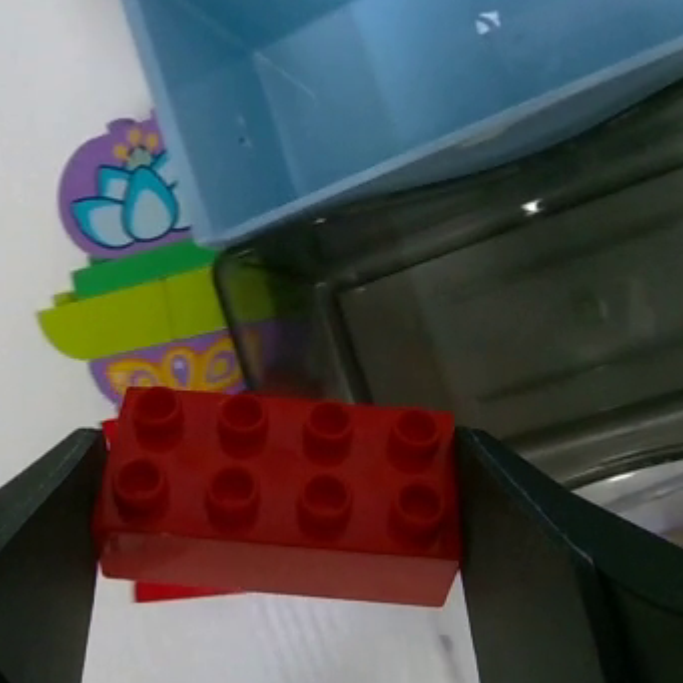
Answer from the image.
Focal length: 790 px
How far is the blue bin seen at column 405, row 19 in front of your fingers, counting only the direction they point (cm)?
About 14.6cm, forward only.
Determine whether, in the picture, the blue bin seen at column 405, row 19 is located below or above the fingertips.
The blue bin seen at column 405, row 19 appears above the fingertips in the picture.
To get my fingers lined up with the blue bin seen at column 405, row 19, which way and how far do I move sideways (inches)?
Should be 1.5in right.
